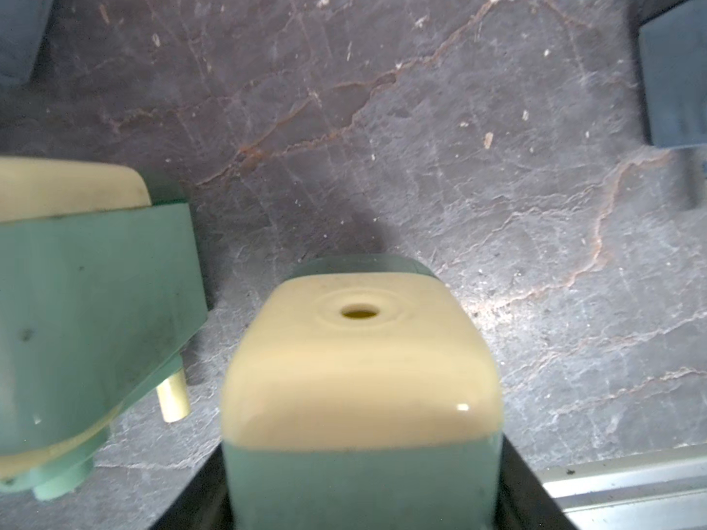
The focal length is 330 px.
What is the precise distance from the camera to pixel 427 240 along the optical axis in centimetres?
14.9

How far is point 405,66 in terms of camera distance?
0.134 metres

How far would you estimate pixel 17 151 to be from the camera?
0.455 ft

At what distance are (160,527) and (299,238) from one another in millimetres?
102

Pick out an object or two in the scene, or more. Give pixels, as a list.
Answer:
- green pencil sharpener (360, 366)

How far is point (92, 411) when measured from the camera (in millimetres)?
85

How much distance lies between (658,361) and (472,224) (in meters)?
0.117

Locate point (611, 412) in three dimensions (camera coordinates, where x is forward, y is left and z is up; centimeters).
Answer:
(16.8, -13.2, -7.0)

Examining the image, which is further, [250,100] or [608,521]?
[608,521]

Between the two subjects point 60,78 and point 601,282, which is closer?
point 60,78

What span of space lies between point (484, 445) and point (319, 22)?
14.9cm

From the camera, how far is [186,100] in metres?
0.136

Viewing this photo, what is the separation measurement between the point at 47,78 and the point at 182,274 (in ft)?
0.312

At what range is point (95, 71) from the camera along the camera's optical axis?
5.24 inches

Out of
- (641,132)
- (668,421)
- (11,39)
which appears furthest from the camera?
(668,421)

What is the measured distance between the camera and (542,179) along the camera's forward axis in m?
0.145

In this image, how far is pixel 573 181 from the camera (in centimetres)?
14.5

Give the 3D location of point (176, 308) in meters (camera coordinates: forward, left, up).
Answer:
(0.125, 0.066, -0.015)
